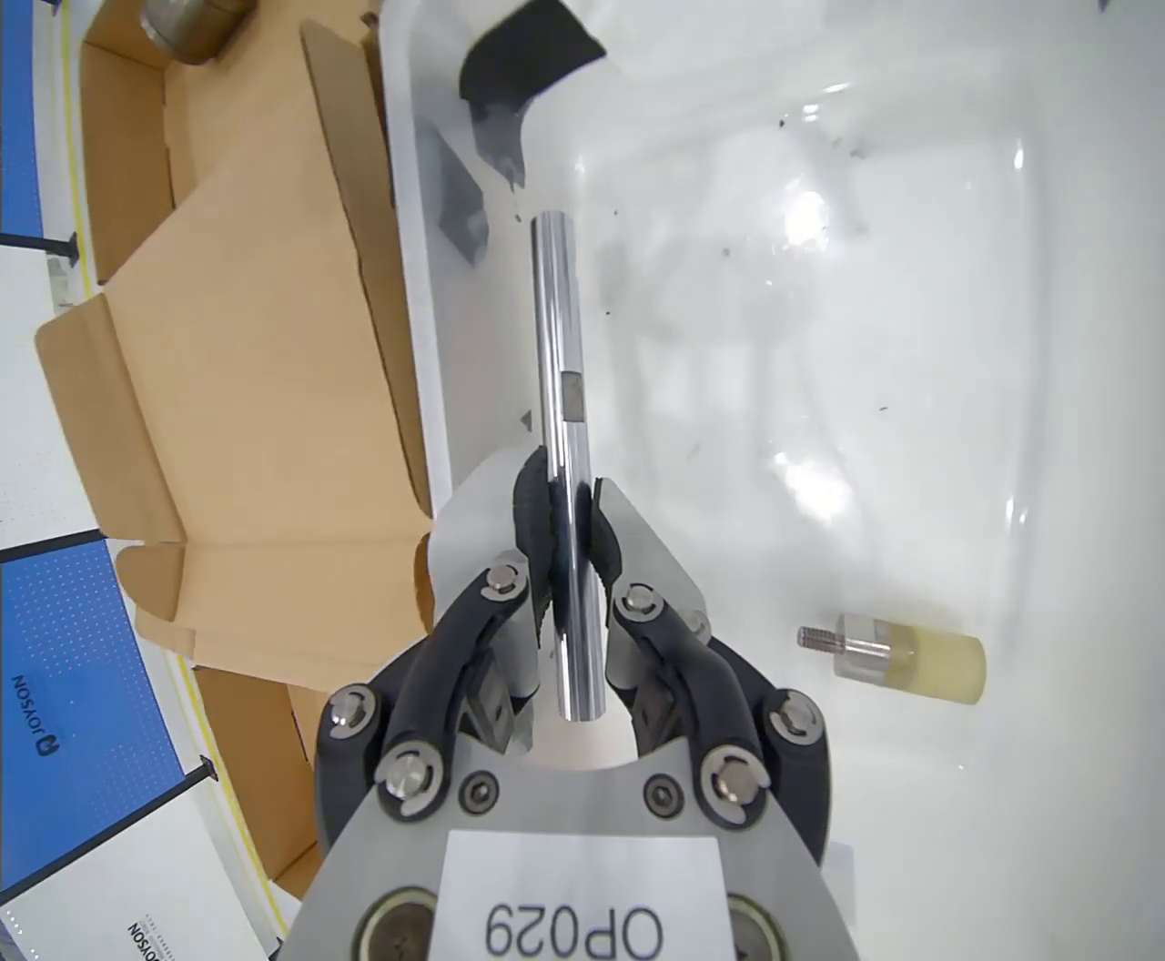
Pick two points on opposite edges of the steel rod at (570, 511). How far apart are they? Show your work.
True size ~ 15.1 cm
Endpoints: (552, 211), (584, 721)
Apparent size = sqrt((584 - 552)**2 + (721 - 211)**2) = 511 px
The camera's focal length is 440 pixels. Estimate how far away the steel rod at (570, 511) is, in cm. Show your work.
Distance = focal length * true size / apparent size = 440 * 15.1 / 511 = 13.0 cm
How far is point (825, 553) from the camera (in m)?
0.18
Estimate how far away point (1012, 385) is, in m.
0.14
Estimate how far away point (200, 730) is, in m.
2.17
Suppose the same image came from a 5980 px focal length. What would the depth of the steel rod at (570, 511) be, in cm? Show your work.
Distance = focal length * true size / apparent size = 5980 * 15.1 / 511 = 176.7 cm
